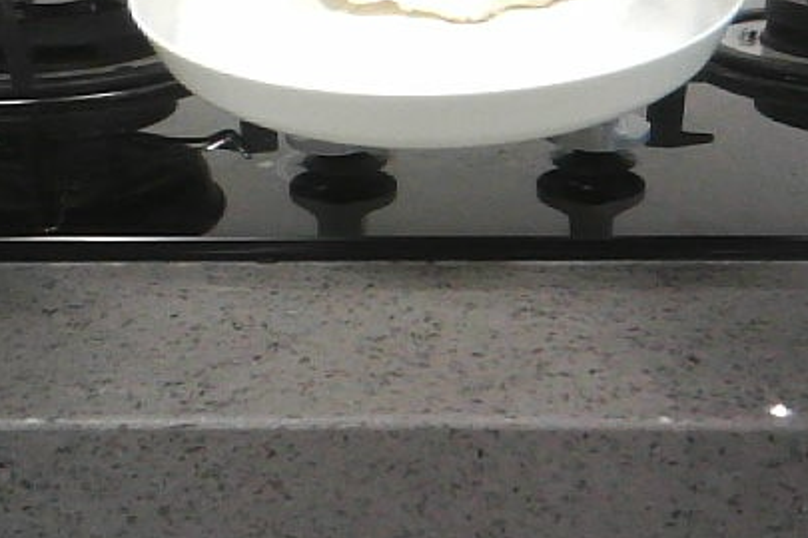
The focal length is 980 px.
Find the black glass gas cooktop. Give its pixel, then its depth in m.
(46, 114), 0.450 m
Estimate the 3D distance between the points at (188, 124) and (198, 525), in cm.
63.3
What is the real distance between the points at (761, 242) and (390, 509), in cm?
14.8
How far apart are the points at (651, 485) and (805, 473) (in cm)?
3.6
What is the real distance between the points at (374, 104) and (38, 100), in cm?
28.2
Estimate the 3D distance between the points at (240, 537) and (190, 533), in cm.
1.2
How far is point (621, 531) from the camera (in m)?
0.24
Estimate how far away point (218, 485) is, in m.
0.24
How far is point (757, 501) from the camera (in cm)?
23.8
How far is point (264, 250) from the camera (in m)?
0.31
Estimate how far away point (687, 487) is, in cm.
23.7
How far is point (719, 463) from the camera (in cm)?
23.4
